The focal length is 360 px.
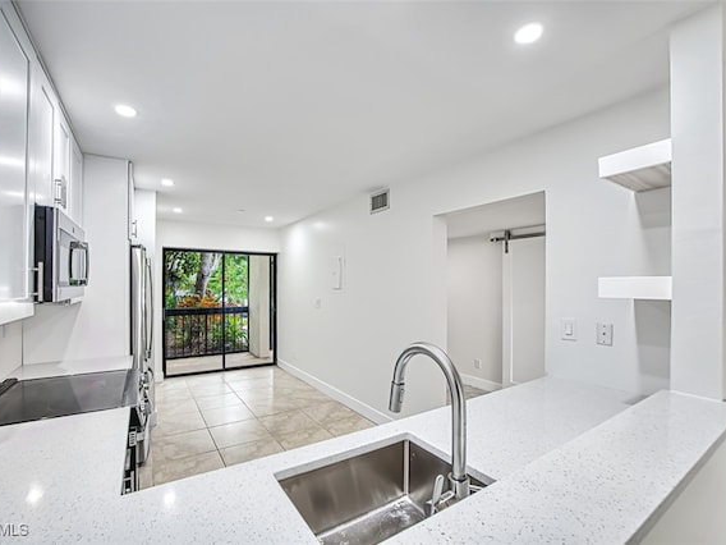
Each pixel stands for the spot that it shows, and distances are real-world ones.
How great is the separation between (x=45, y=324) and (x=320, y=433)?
243cm

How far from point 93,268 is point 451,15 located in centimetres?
290

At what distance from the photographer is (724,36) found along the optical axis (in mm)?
1374

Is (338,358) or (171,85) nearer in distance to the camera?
(171,85)

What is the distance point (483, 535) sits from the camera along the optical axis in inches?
25.5

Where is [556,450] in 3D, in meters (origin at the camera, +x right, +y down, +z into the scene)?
(0.52, 0.48, 0.99)

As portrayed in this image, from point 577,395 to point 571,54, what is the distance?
1.60 metres

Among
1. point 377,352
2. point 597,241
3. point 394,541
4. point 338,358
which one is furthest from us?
point 338,358

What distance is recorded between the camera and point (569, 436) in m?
1.37

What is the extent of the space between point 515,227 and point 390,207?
1706mm

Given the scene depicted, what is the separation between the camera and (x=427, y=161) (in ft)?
9.83

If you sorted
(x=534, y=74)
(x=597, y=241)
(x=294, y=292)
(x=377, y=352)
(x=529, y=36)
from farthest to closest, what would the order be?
(x=294, y=292)
(x=377, y=352)
(x=597, y=241)
(x=534, y=74)
(x=529, y=36)

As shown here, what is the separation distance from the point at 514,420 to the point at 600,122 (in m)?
1.72

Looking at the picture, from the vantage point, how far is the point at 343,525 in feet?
3.79

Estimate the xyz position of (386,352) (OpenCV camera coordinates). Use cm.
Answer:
(23, 81, 368)

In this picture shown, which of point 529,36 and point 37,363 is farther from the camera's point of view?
point 37,363

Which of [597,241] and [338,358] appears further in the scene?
[338,358]

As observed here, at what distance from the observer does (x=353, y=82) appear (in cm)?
180

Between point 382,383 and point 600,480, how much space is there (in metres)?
2.96

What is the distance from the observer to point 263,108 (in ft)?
6.73

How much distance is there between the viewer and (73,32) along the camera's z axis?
1.41 m

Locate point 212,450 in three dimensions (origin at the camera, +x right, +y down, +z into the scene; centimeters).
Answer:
(-131, 155, 312)

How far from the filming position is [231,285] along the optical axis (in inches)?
249
